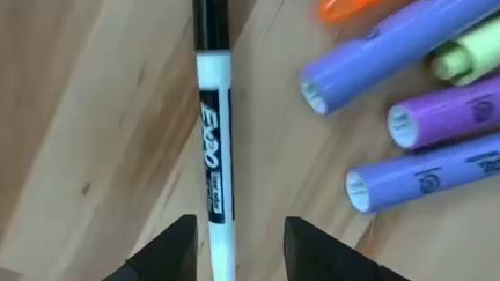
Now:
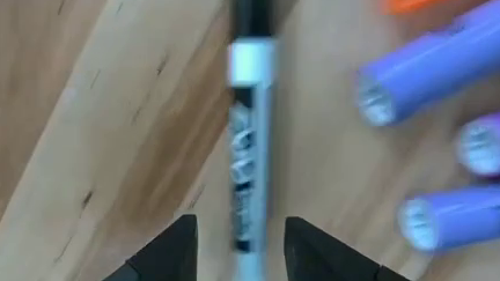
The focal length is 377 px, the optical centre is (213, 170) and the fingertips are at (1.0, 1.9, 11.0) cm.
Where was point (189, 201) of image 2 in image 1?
[172, 182]
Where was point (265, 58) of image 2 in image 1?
[224, 66]
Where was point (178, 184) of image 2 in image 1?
[162, 169]
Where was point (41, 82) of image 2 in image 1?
[41, 93]
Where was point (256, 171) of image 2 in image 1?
[223, 156]
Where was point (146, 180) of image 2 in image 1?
[135, 168]
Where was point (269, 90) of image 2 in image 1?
[229, 92]
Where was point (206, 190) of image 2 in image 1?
[185, 172]
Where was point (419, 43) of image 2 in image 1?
[347, 46]
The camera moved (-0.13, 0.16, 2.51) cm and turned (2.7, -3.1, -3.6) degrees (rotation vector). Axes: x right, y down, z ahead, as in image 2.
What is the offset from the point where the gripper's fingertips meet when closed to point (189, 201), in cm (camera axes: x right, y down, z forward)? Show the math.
Same point in image 1: (172, 182)
Lens distortion: small
With the camera's turn undone = (172, 182) rotated by (-2.7, 3.1, 3.6) degrees = (191, 198)
Shift in y = 198 − 201 = -3 px, too small to triangulate
Estimated depth ≈ 11.5 cm
Right of the camera = (x − centre x) × depth / focal length = (189 − 213) × 11.5 / 377 = -0.7 cm
Down from the camera = (y − centre y) × depth / focal length = (201 − 170) × 11.5 / 377 = 0.9 cm
Offset = (right, down, depth) − fingertips = (-0.7, 0.9, 11.5) − (1.0, 1.9, 11.0) = (-1.7, -1.0, 0.5) cm
Between the fingers? maybe
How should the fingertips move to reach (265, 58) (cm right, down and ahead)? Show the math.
Same point in image 1: (224, 66)
Lens distortion: small
With the camera's turn undone = (224, 66) rotated by (-2.7, 3.1, 3.6) degrees = (250, 86)
Shift in y = 86 − 58 = 28 px
Pixels from centre = 86 − 170 = -84 px
Depth = (focal length × move down − pixels from centre × move ahead) / shift = (377 × 0.16 − (-84) × 2.51) / 28 = (60.32 − (-210.84)) / 28 = 271.16 / 28 = 9.7 cm
Right of the camera = (x − centre x) × depth / focal length = (265 − 213) × 9.7 / 377 = 1.3 cm
Down from the camera = (y − centre y) × depth / focal length = (58 − 170) × 9.7 / 377 = -2.9 cm
Offset = (right, down, depth) − fingertips = (1.3, -2.9, 9.7) − (1.0, 1.9, 11.0) = (0.3, -4.8, -1.3) cm
Between the fingers? no
